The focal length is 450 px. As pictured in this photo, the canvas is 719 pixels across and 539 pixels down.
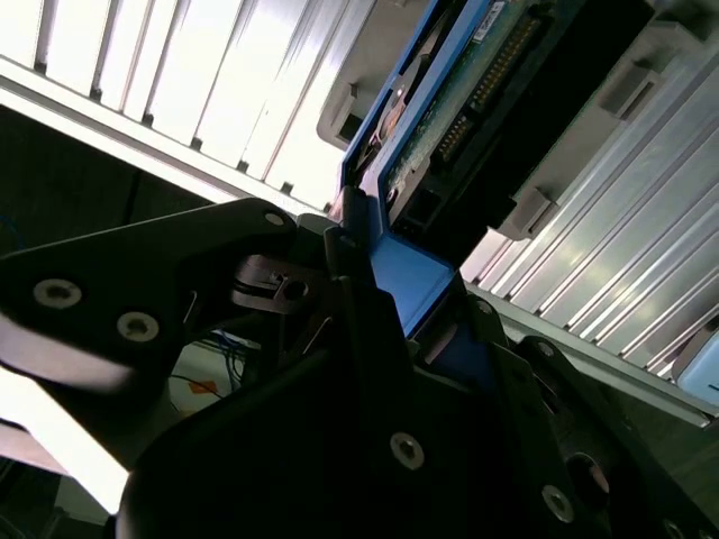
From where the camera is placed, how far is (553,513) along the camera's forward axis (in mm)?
66

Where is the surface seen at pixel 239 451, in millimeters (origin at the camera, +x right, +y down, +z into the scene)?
(-16, 25, 61)

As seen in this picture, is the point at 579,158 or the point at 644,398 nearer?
the point at 579,158

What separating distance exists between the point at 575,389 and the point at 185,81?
0.332 meters

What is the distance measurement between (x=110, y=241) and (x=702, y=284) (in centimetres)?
51.7

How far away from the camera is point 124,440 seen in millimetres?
64

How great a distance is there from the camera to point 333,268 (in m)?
0.103

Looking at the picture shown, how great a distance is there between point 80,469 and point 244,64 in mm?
316

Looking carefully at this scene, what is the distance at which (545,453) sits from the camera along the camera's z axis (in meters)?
0.077

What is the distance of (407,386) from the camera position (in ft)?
0.247

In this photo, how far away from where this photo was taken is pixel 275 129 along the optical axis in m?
0.349

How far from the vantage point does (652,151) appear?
36.0cm

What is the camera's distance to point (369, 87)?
32.5 centimetres

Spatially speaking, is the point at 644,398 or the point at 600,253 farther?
the point at 644,398

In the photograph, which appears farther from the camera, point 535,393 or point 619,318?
point 619,318

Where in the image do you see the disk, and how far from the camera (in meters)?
[472,101], 0.116 meters

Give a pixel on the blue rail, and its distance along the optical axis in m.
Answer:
[418, 294], 0.134 m

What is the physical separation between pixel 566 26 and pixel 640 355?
0.478m

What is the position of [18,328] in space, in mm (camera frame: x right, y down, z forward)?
(-47, 9, 61)
